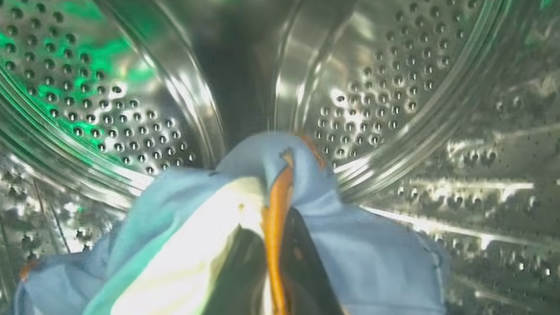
Operator: Tell me how far into the scene the spot at pixel 366,51 sits, measured from the camera. Round it. Don't use digits.
Robot: thirty centimetres
Operator: Now find how far the spot at pixel 552,8 is from the spot at pixel 418,208. Round it. Don't use digits.
Robot: twenty centimetres
Operator: Which is the far one, the spot at pixel 457,234 or the spot at pixel 359,191?
Robot: the spot at pixel 359,191
